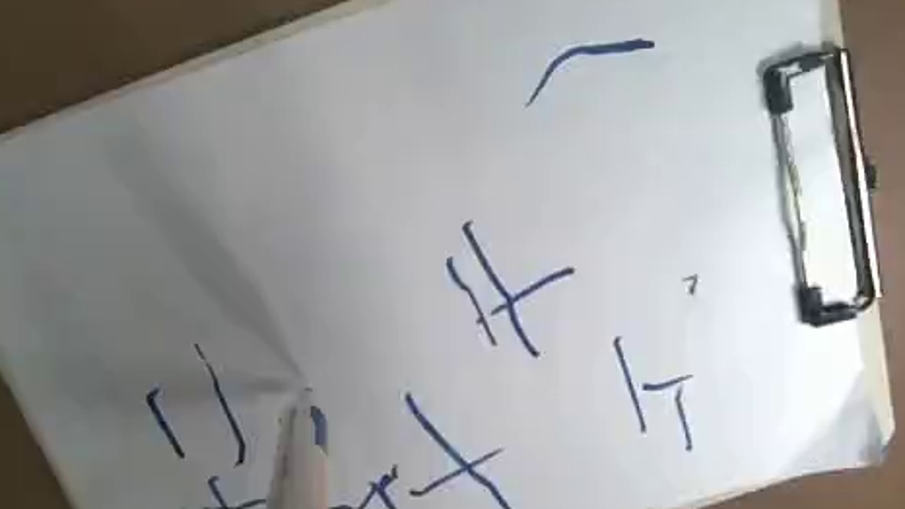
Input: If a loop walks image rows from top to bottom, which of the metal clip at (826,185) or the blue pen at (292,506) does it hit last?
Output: the blue pen
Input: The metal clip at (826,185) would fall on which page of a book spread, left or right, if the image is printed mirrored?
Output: left
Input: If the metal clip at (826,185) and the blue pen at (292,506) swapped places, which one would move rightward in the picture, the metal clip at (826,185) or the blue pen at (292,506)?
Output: the blue pen
